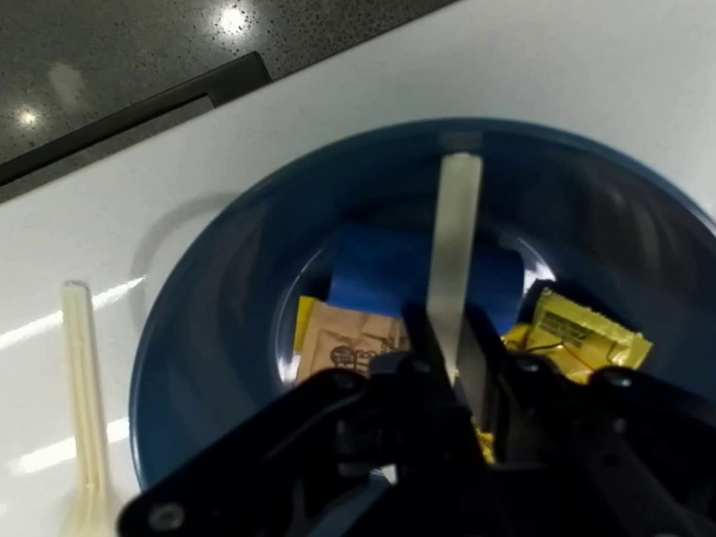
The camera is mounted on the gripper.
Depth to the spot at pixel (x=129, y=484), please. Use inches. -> 9.2 in from the camera.
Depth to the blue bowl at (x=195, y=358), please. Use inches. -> 6.5 in from the camera.
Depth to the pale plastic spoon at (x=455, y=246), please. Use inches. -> 6.1 in from the camera.
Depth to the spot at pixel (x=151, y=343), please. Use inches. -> 5.5 in from the camera.
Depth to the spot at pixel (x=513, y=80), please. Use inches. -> 7.5 in from the camera.
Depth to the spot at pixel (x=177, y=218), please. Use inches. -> 8.0 in from the camera.
